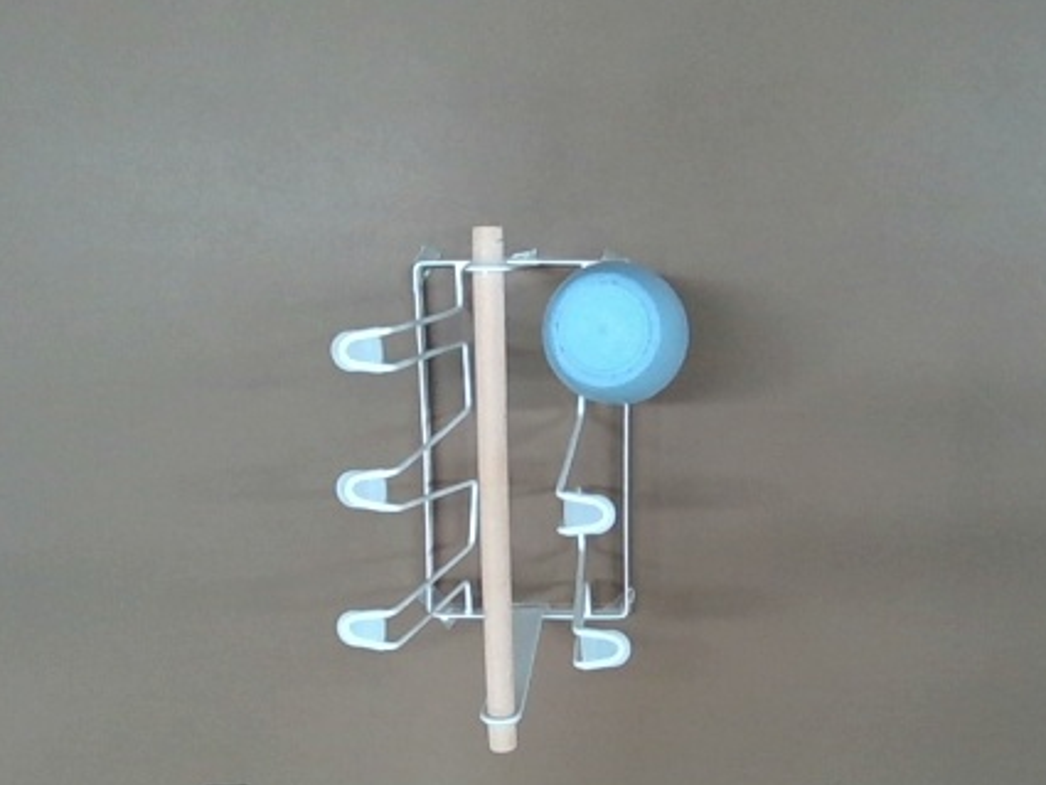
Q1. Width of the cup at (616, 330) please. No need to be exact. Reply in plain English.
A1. Width-wise, the cup at (616, 330) comes in at 7 cm.

